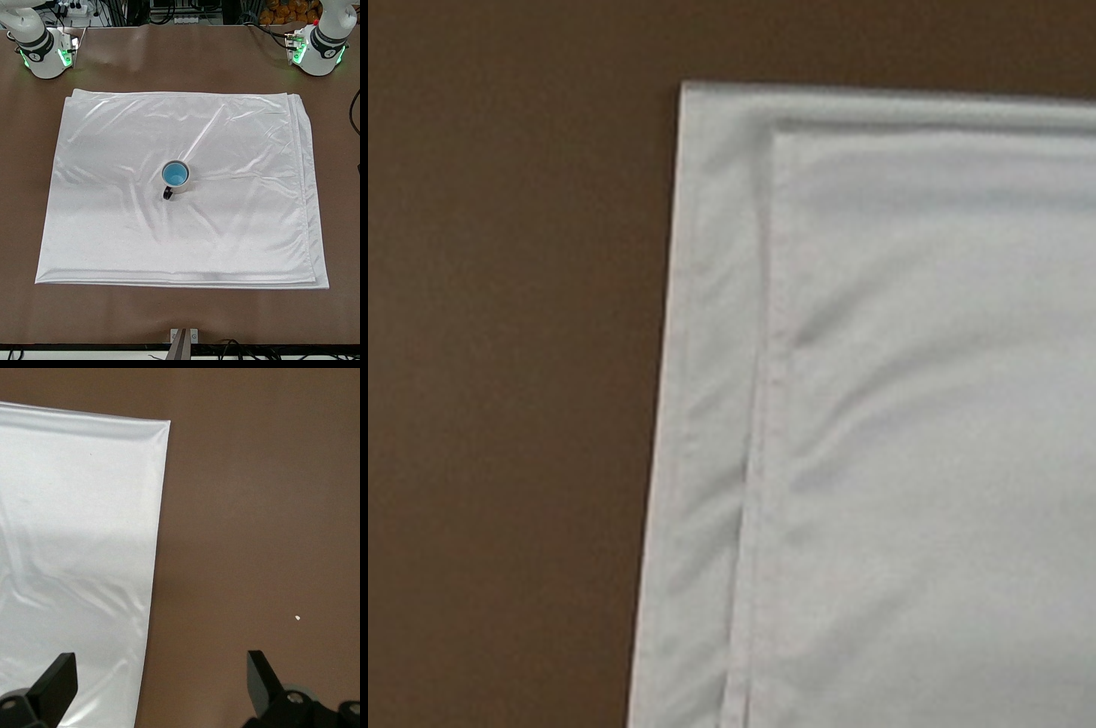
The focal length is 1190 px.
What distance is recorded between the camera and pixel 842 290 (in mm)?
548

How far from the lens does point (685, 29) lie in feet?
1.825

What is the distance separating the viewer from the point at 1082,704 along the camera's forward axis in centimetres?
54.2

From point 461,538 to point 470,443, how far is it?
0.045 meters

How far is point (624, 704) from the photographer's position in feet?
1.777

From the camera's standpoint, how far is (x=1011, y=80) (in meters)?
0.556

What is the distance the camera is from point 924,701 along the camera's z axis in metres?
0.541

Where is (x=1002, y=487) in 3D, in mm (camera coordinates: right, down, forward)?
(122, 57, 546)

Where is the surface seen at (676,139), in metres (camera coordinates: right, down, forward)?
(-0.026, -0.101, 0.553)

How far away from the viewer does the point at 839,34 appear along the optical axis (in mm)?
557

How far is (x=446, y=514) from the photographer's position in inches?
21.46

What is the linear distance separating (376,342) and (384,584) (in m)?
0.114

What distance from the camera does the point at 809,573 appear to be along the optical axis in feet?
1.781

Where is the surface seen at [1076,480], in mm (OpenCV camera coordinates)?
(155, 54, 547)

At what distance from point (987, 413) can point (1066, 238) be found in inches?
3.37

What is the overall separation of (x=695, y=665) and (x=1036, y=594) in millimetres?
159

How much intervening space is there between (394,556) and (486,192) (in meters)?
0.175

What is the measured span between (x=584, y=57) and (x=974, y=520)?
27.6cm
